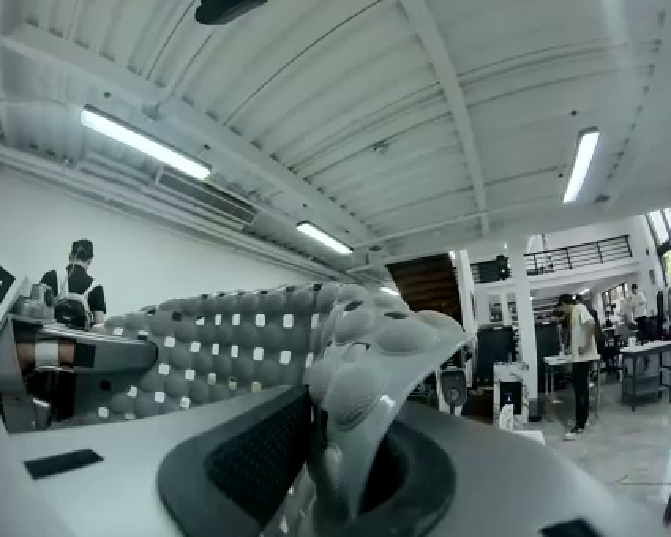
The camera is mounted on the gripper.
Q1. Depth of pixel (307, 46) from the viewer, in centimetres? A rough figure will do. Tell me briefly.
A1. Seen from the camera, pixel (307, 46) lies at a depth of 138 cm.

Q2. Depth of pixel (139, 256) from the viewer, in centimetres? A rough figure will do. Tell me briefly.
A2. Seen from the camera, pixel (139, 256) lies at a depth of 233 cm.

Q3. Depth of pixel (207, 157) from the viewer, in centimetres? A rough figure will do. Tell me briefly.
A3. Seen from the camera, pixel (207, 157) lies at a depth of 220 cm.

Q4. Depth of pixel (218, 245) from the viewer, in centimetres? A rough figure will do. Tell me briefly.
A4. Seen from the camera, pixel (218, 245) lies at a depth of 327 cm.

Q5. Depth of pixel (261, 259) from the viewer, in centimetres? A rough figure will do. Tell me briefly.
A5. Seen from the camera, pixel (261, 259) lies at a depth of 387 cm.

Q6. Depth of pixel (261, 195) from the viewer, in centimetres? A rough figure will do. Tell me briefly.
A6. Seen from the camera, pixel (261, 195) lies at a depth of 283 cm.

